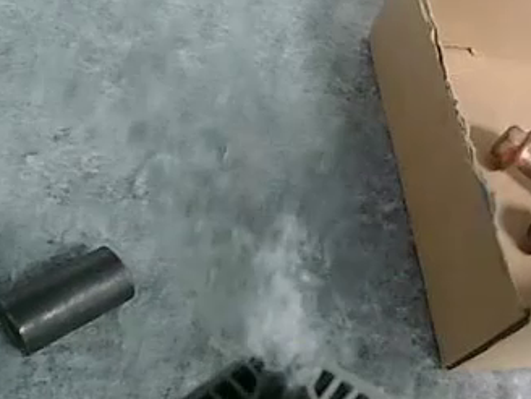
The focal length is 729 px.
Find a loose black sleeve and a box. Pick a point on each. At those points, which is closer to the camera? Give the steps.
Loose black sleeve: at (62, 295), depth ≈ 20.5 cm
Box: at (438, 192), depth ≈ 25.1 cm
Comparison: 20.5 < 25.1
Closer: loose black sleeve
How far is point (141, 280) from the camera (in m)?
0.227
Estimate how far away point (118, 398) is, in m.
0.209
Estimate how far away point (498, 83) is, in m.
0.325
